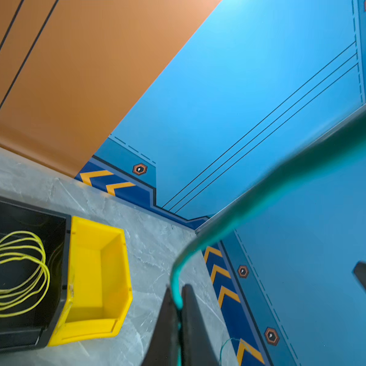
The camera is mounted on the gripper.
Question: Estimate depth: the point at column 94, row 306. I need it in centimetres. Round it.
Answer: 40 cm

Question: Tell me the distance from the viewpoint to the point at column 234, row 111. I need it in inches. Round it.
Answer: 23 in

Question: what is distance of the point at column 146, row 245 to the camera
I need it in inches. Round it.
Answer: 24 in

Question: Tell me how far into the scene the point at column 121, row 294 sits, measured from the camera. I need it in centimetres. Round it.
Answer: 39 cm

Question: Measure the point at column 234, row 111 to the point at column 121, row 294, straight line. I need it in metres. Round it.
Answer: 0.50 m

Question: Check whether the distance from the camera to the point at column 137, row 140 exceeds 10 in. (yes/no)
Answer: Yes

